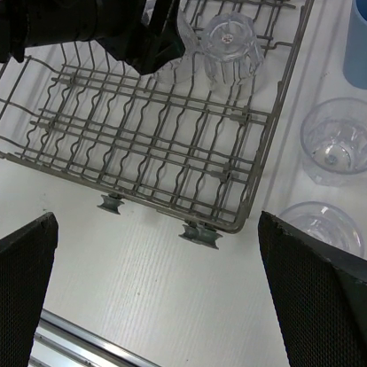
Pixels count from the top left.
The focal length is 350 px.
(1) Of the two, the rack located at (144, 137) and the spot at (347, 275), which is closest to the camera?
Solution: The spot at (347, 275)
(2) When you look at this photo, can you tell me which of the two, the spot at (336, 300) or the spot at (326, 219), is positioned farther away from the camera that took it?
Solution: The spot at (326, 219)
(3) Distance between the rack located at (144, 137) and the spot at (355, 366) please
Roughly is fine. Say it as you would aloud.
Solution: Forty-five centimetres
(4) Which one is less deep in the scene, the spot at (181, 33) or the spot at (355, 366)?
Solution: The spot at (355, 366)
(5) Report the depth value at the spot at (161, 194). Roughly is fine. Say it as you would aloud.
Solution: Forty-seven centimetres
